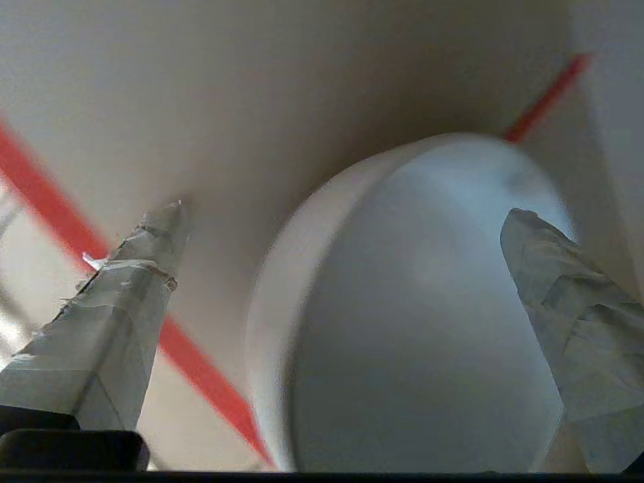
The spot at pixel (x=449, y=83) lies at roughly 0.196 m from the camera.
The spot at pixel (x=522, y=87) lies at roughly 0.225 m from the camera.
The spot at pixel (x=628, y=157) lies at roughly 0.265 m from the camera.
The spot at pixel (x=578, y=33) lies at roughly 0.238 m from the camera.
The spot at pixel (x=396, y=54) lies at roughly 0.178 m from the camera.
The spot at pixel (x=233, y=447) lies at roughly 0.250 m from the camera.
